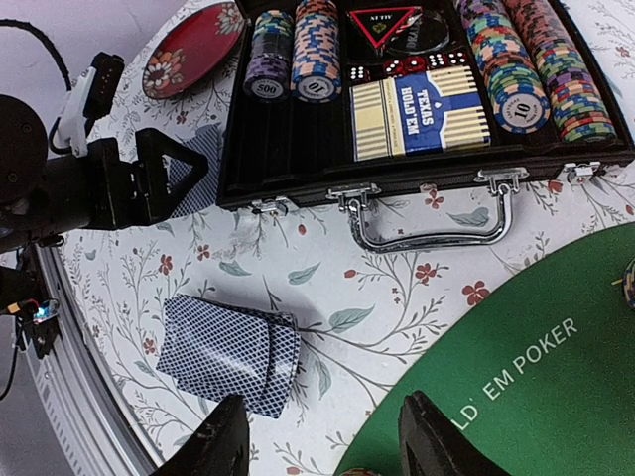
which of the spot at pixel (257, 290) and the spot at pixel (576, 168) does the camera see from farther away spot at pixel (257, 290)
what depth is the spot at pixel (443, 192) at
In inches, please. Leave out the unit. 8.5
Could you check if the spot at pixel (436, 431) is closer to the camera than 4 inches? yep
Pick the farther one: the spot at pixel (109, 293) or the spot at pixel (368, 181). spot at pixel (109, 293)
